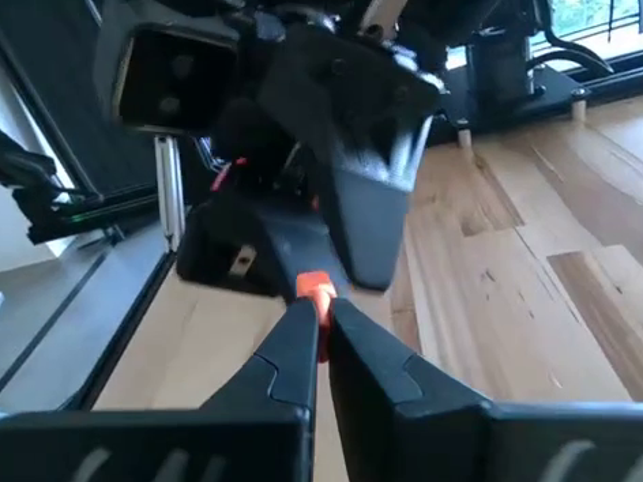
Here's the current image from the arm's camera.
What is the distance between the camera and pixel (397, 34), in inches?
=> Roughly 5.6 inches from the viewpoint.
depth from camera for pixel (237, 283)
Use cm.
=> The camera is 17.8 centimeters from pixel (237, 283).
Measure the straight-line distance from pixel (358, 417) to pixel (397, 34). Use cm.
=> Best guess: 11.7 centimeters.
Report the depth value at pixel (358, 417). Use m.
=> 0.074 meters, roughly.
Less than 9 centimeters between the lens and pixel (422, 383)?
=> Yes
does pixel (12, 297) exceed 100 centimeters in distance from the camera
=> Yes
